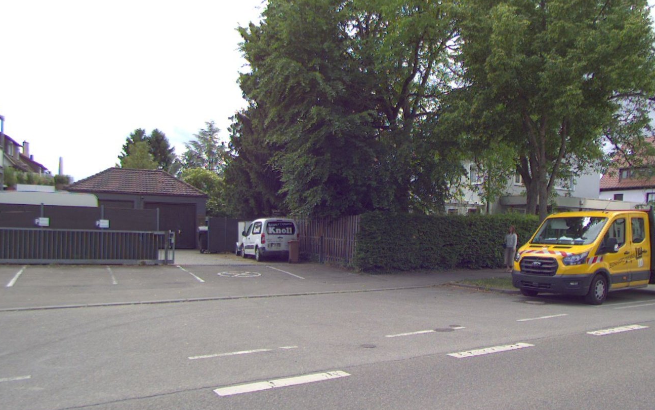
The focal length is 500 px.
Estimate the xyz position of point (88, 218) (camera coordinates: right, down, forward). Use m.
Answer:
(-8.14, 0.43, 17.03)

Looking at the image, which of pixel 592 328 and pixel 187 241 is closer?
pixel 592 328

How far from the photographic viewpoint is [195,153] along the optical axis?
68357 mm

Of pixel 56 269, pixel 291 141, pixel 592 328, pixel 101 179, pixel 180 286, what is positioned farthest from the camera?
pixel 101 179

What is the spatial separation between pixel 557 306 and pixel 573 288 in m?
1.01

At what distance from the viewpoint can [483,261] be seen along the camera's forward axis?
20.6 m

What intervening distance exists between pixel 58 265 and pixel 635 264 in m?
16.2

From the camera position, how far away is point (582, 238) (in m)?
11.4

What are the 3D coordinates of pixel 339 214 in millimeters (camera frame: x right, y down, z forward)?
(434, 341, 18206)

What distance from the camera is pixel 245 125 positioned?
28.4 metres

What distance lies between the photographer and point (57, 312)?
346 inches

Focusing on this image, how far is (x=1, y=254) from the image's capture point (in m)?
16.0

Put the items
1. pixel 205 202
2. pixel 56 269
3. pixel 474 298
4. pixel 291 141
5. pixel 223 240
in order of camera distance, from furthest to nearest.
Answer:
pixel 205 202
pixel 223 240
pixel 291 141
pixel 56 269
pixel 474 298

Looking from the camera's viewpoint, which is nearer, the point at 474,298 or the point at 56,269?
the point at 474,298

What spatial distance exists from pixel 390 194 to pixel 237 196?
567 inches

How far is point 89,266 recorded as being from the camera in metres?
15.2

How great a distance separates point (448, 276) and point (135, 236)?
426 inches

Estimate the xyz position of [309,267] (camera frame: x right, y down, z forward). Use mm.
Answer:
(-647, 2113, 17366)

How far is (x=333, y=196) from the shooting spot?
18308mm

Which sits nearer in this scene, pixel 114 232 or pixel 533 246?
pixel 533 246

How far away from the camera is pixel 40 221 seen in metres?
16.5

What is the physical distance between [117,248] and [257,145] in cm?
947

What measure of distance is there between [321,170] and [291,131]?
339cm
